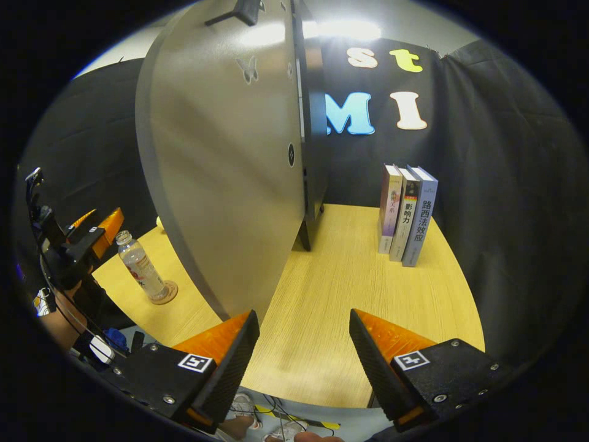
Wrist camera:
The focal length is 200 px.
**Question:** how far is the open cabinet door at x=228, y=184 from point x=169, y=246 in real life
Use m.
**Answer:** 0.584 metres

**Question:** ok so point x=268, y=109 and the open cabinet door at x=228, y=184, which one is further away from the camera in this shot
**Answer:** point x=268, y=109

**Question:** depth from camera for the bottle at x=141, y=267
Use m.
**Answer:** 0.304 metres

**Question:** How far does point x=275, y=241 sit from the bottle at x=141, y=267, in m?
**Answer:** 0.308 metres

**Question:** What's the camera-distance offset of point x=169, y=246 beyond point x=352, y=353, in m?
**Answer:** 0.328 metres

